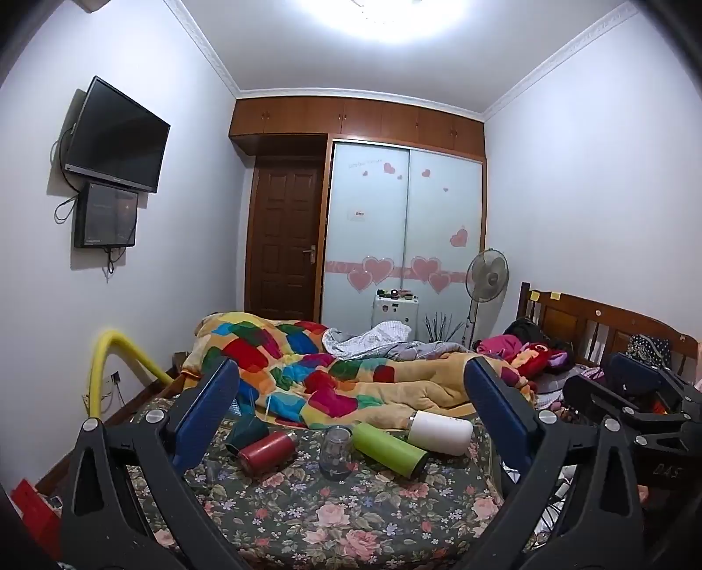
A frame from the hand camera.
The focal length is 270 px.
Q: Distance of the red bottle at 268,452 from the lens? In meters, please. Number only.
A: 0.42
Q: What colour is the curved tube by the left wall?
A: Yellow
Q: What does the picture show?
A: A bedroom with a rumpled bed, a row of bottles and cups on a floral cloth, a wall-mounted TV and a sliding-door wardrobe, with dark gripper arms in the foreground.
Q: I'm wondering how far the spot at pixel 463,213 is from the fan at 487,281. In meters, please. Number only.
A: 0.81
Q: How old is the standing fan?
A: The photo can't show how old the fan is.
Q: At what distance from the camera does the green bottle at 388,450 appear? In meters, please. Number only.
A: 0.44
